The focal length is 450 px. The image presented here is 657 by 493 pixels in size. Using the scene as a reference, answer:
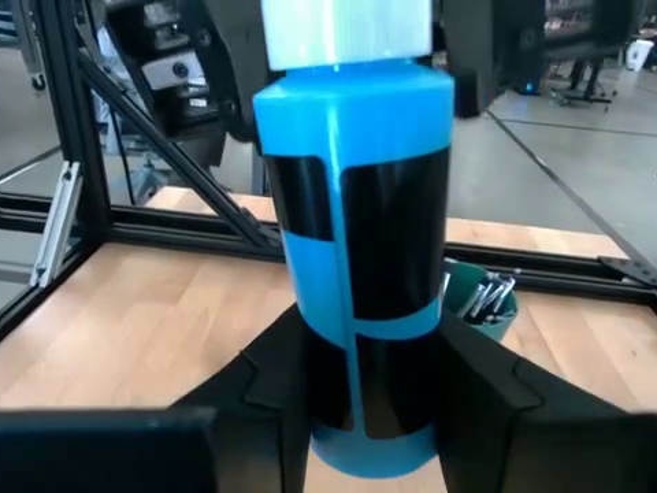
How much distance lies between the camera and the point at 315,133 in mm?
67

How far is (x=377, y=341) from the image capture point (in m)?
0.079

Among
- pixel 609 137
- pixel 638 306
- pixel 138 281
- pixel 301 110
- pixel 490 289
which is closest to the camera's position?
pixel 301 110

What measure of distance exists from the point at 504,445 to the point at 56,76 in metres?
0.572

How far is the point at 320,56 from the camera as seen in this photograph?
6.8cm

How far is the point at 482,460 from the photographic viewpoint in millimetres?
70

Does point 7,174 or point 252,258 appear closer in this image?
point 252,258

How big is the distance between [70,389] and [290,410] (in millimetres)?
392

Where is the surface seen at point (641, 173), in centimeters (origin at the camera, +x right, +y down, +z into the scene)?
(260.5, -61.0, 367.6)

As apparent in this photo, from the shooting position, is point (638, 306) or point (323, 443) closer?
point (323, 443)

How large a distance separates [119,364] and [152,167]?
2071 millimetres

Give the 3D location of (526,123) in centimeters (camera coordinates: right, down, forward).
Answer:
(212.3, -131.6, 475.0)

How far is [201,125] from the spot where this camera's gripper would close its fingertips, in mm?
124

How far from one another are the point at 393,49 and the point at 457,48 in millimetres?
41

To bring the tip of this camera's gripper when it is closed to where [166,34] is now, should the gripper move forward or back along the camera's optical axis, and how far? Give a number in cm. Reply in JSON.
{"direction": "forward", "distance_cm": 6.2}

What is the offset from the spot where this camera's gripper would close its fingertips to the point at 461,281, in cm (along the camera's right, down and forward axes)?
(10.1, 1.1, 26.2)

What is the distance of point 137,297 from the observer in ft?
1.621

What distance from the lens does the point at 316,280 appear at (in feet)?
0.257

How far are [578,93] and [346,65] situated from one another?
6559 millimetres

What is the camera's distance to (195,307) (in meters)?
0.488

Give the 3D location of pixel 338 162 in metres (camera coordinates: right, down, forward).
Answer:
(0.002, -0.013, 0.068)

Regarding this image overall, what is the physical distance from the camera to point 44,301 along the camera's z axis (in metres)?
0.486

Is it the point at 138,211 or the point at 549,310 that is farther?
the point at 138,211

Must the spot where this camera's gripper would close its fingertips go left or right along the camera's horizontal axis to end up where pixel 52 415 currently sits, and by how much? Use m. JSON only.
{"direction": "left", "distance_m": 0.033}

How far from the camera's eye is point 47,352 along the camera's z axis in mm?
415

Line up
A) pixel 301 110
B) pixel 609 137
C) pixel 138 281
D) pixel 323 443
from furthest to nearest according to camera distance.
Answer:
pixel 609 137 → pixel 138 281 → pixel 323 443 → pixel 301 110

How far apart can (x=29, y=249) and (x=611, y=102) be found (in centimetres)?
607.2
